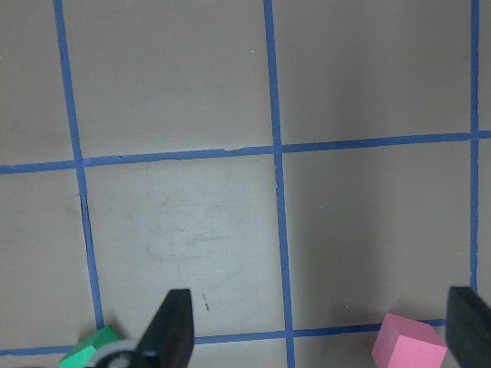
The forward distance from the fingertips along the gripper's pointing direction to the pink cube seen at (409, 351) is 29 cm.
For the TCP to aim directly at the pink cube seen at (409, 351), the required in-plane correction is 12 cm right and 21 cm down.
The lateral shift required before the jaws line up with the green cube seen at (76, 358) is 26 cm left.
The gripper's vertical error to the green cube seen at (76, 358), expressed in its own frame, is 22 cm down.
